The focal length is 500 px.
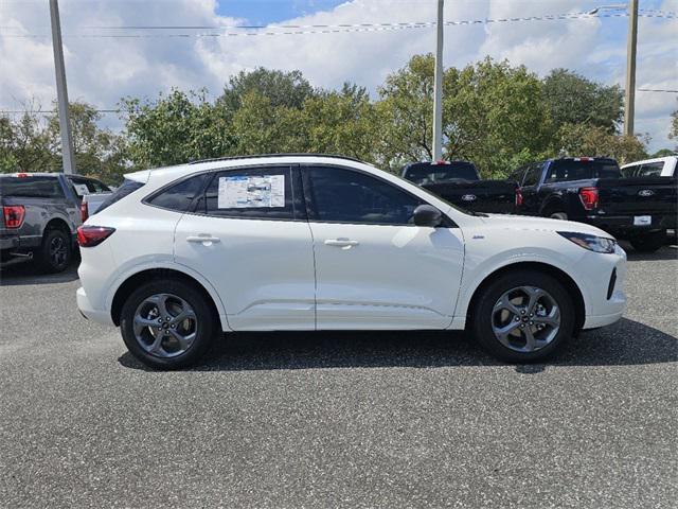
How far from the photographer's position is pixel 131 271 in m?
4.01

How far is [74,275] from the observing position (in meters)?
8.89

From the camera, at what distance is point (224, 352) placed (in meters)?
4.53

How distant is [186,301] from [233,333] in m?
1.19

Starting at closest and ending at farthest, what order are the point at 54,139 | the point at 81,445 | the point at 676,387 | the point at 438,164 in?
the point at 81,445 → the point at 676,387 → the point at 438,164 → the point at 54,139

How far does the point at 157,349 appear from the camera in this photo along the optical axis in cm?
409

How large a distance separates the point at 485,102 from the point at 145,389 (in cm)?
2258

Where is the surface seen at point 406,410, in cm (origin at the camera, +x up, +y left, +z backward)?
(-103, -44, -331)

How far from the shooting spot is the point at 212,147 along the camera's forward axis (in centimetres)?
1662

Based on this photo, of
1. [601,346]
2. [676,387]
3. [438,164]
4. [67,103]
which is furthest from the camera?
[67,103]

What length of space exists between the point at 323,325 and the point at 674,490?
2.45 metres

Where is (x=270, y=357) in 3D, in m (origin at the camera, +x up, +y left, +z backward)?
(-0.90, 0.59, -4.35)

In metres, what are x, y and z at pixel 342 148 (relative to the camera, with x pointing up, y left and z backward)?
(5.10, -0.18, -24.27)

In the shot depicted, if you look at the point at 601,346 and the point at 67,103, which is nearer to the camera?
the point at 601,346

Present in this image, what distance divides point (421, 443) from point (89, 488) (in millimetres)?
1799

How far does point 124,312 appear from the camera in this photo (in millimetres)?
4078

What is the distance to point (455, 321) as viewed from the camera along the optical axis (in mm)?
4047

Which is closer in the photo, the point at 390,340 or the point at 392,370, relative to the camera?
the point at 392,370

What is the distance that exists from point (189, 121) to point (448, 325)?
1467 centimetres

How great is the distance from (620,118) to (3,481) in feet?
158

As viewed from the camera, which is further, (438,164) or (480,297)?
(438,164)

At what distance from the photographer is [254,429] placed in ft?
10.3

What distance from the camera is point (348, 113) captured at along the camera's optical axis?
2619cm
